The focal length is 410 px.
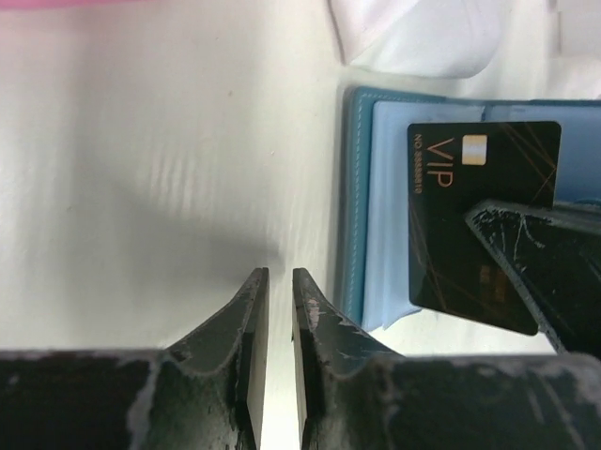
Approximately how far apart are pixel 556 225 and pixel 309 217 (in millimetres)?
86

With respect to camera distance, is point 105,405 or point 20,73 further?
point 20,73

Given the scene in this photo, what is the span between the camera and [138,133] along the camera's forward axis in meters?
0.12

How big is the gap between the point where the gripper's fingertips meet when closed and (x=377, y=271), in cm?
4.9

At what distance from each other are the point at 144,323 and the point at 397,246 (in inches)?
4.28

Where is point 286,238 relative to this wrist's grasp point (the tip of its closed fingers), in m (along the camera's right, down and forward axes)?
(0.002, -0.014, 0.006)

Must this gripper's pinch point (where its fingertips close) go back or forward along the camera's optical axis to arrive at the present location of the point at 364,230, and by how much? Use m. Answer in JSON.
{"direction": "forward", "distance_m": 0.021}

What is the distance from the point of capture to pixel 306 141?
0.15m

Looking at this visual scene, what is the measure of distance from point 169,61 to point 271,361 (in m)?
0.12

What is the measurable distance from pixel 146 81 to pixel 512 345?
273 millimetres

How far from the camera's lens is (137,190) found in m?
0.12

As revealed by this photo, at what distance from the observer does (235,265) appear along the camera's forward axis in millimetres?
145

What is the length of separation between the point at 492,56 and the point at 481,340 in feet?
0.53

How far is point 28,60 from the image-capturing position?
0.326 feet

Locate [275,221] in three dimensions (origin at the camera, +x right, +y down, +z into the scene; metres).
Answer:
(-0.009, -0.001, 0.151)

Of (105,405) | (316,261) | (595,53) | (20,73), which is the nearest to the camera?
(105,405)

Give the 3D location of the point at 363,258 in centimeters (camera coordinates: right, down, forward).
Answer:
(2.7, 1.4, 17.3)

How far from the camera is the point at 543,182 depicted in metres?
0.14

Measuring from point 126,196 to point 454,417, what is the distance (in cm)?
11.2

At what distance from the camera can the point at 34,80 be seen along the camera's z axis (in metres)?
0.10

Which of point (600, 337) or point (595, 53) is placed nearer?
point (600, 337)

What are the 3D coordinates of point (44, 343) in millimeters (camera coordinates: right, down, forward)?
(-75, 35, 116)

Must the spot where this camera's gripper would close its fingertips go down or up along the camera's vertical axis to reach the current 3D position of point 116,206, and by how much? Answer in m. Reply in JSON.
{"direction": "up", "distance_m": 0.025}

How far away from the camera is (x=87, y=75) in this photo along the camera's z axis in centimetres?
10.7

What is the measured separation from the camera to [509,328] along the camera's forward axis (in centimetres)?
16.5

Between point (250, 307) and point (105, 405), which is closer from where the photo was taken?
point (105, 405)

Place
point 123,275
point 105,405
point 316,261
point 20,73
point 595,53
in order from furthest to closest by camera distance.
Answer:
point 595,53 > point 316,261 > point 123,275 > point 20,73 > point 105,405
